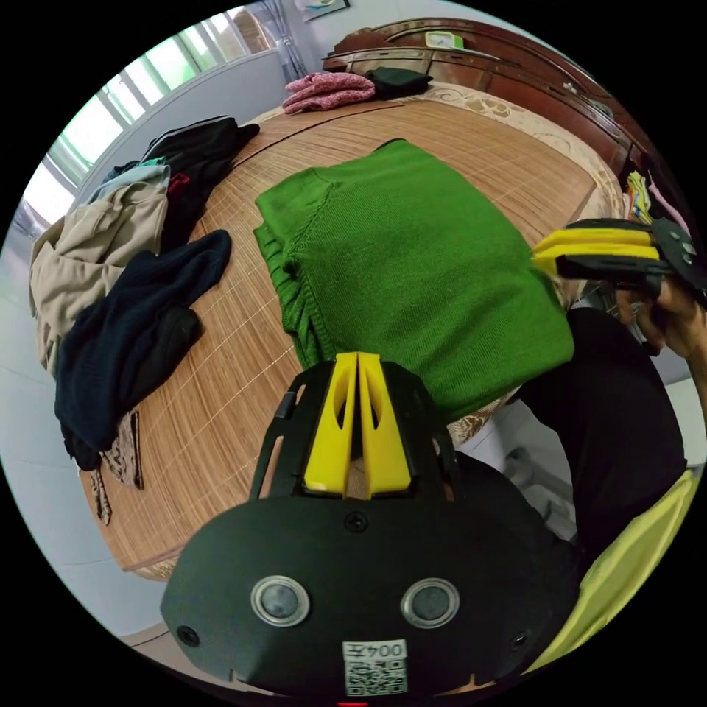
Is the camera closer to pixel column 199, row 339 than to pixel column 256, row 386? -> No
please estimate depth for pixel column 523, row 470
(Unit: millimetres) Digits only. -> 697
Which is the more faraway one, pixel column 232, row 435 or pixel column 248, row 199? -> pixel column 248, row 199
distance camera pixel column 520, row 412
(Unit: millimetres) Digits only. -> 848
How far is pixel column 236, row 259 from me, looking through this camera in millimetres? Digits only. -> 341
